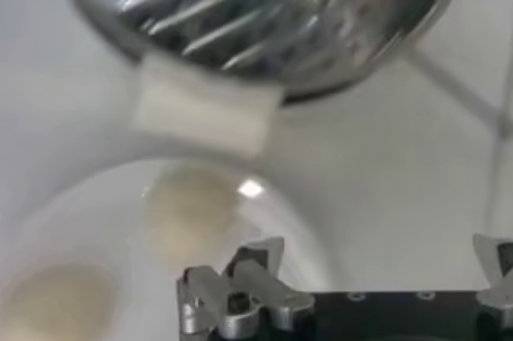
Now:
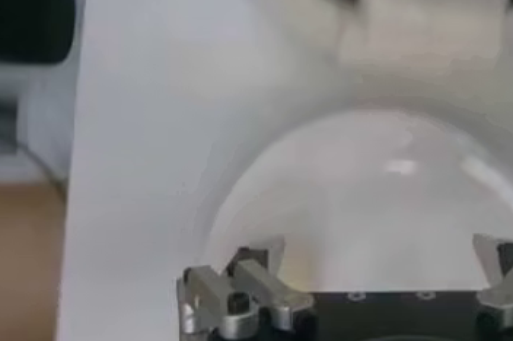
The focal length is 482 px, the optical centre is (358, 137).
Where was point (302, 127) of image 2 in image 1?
[110, 165]
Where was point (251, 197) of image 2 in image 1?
[35, 223]
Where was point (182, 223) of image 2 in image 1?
out of view
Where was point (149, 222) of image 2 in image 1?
out of view
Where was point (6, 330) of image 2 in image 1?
out of view
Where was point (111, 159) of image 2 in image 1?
out of view
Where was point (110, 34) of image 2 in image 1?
out of view
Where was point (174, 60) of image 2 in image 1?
out of view
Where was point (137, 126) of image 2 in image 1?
out of view
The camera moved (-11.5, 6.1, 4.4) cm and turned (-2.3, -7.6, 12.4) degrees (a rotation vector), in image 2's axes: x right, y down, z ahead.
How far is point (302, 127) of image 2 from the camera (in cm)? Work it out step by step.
Same point in image 1: (110, 165)
Lens distortion: small
Corrected for the turn = (110, 165) rotated by (2.3, 7.6, -12.4) degrees = (195, 188)
Parallax in x = 195 - 302 = -107 px
Pixels from centre = 195 - 358 = -163 px
Depth = (focal length * move right - pixels from centre * move ahead) / parallax = (482 * (-11.5) - (-163) * 4.4) / (-107) = (-5543 - (-717.2)) / (-107) = -4825.8 / (-107) = 45.1 cm
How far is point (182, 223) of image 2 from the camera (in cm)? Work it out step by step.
Same point in image 1: out of view, so can't triangulate
Estimated depth ≈ 42.1 cm
